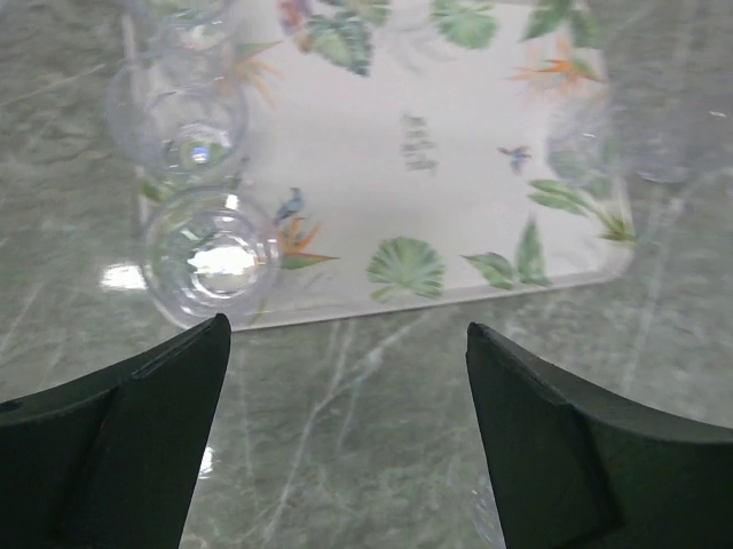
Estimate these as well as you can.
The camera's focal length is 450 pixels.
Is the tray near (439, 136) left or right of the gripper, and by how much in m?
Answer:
0.071 right
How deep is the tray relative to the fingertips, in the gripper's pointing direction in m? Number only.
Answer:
0.286
